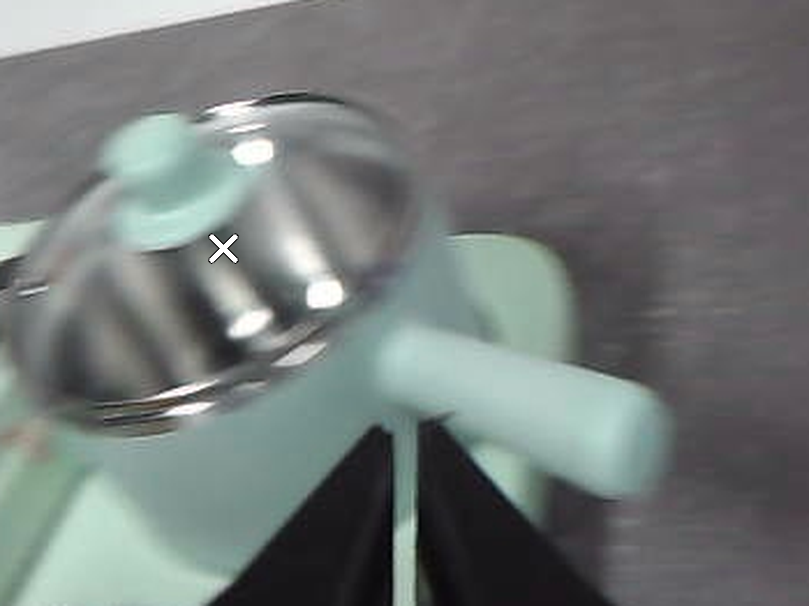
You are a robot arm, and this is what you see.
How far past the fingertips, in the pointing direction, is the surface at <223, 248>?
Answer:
Roughly 0.205 m.
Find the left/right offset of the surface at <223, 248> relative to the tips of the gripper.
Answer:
Looks like 0.058 m left.
